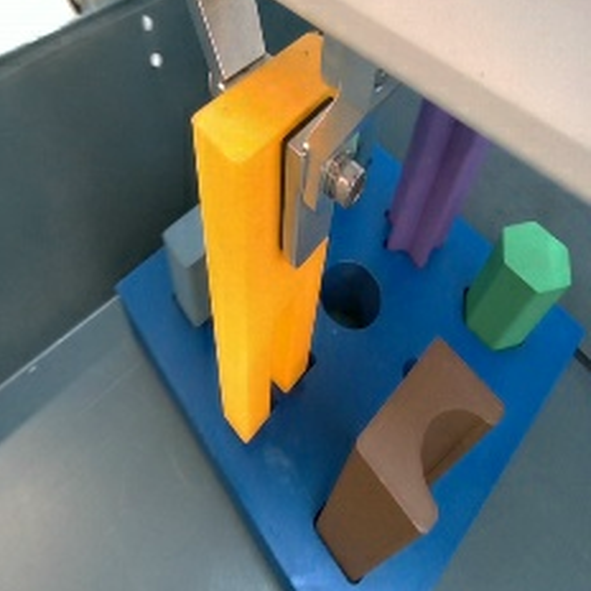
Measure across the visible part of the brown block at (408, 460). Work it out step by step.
Actual size ~ 10.5 cm
Edge pixels: (341, 568), (467, 367)
Apparent size = sqrt((467 - 341)**2 + (568 - 367)**2) = 237 px
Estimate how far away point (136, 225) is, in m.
0.33
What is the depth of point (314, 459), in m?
0.23
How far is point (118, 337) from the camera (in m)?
0.32
